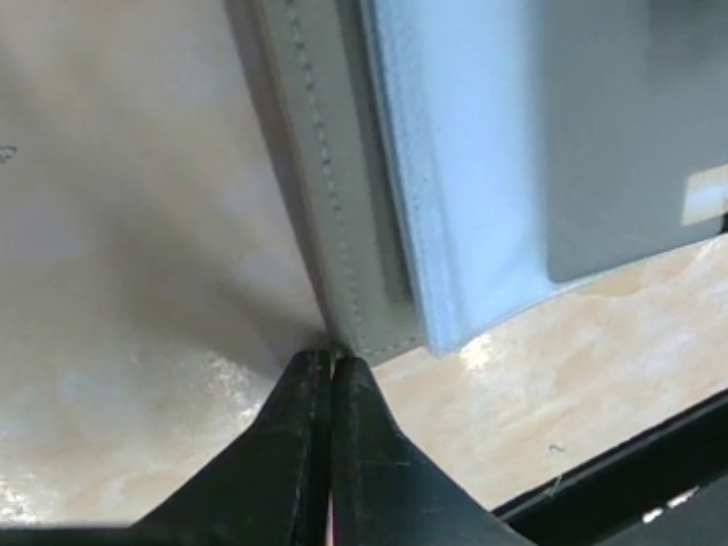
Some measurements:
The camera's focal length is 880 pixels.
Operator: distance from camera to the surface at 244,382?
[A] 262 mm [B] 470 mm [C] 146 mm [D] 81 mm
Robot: C
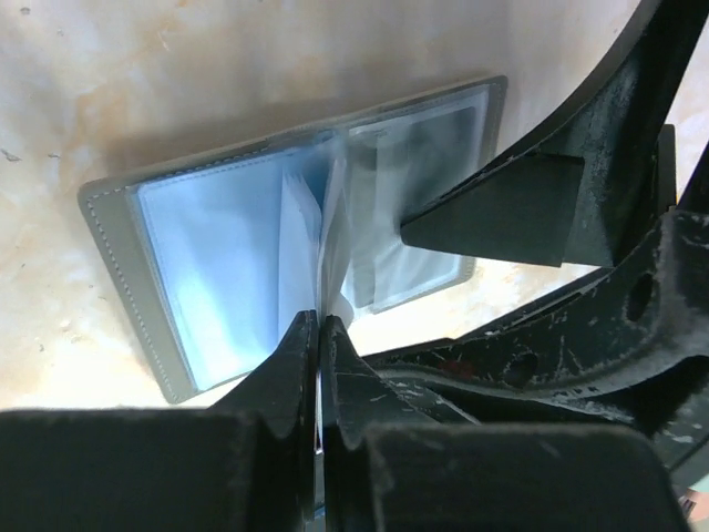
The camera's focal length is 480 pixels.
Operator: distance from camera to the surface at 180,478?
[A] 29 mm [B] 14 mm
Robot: A
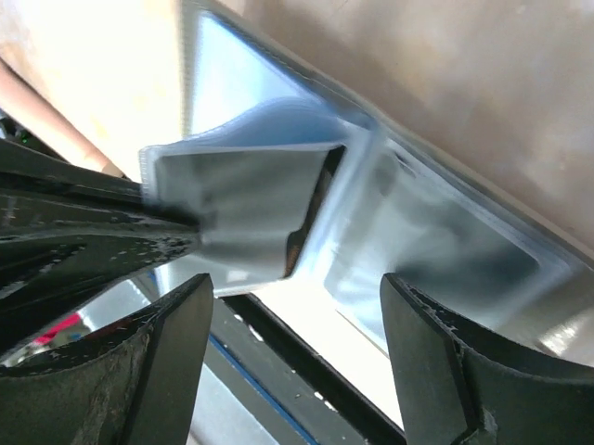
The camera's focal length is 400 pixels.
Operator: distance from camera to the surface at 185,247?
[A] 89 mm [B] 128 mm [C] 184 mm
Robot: B
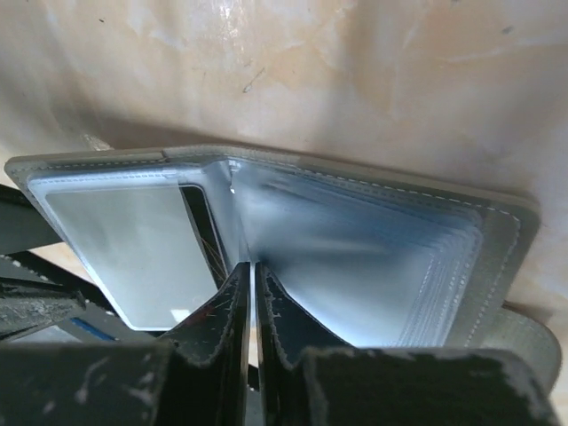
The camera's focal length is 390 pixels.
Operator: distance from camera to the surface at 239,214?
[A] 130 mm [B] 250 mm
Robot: A
